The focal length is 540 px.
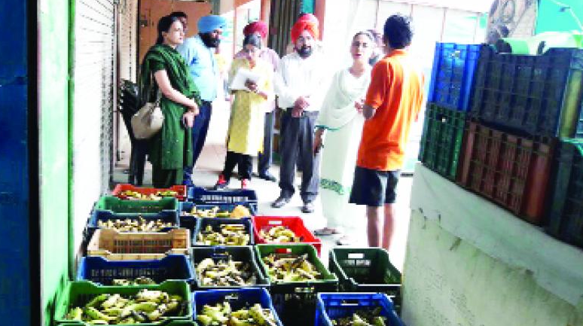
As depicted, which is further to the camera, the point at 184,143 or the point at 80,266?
the point at 184,143

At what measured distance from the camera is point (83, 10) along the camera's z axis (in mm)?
3288

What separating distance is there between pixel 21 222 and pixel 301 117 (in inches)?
136

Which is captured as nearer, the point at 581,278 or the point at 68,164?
the point at 581,278

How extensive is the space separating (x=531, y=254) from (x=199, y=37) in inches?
171

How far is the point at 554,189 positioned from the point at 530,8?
1.01 m

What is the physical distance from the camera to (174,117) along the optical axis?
4.54 metres

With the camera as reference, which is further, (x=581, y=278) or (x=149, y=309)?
(x=149, y=309)

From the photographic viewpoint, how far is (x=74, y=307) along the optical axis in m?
2.54

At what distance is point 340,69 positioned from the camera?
454cm

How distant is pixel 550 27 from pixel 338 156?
252 centimetres

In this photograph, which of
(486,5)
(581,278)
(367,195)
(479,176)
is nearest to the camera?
(581,278)

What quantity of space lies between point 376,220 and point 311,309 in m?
1.11

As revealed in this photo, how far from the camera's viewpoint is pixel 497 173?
1.96m

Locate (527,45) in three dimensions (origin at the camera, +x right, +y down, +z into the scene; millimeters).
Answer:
(843, -420, 1913)

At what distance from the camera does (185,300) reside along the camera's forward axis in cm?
261

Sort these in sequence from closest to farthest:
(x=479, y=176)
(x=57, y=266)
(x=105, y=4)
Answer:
(x=479, y=176) → (x=57, y=266) → (x=105, y=4)

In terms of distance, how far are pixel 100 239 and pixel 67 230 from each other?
483mm

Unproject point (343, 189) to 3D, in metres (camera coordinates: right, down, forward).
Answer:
(0.45, 0.23, 4.68)

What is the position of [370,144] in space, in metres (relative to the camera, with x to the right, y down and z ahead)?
(0.54, -0.13, 3.67)

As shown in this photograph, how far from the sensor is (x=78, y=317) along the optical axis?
241 cm

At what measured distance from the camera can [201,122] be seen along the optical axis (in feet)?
18.4

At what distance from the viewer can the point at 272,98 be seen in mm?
5619
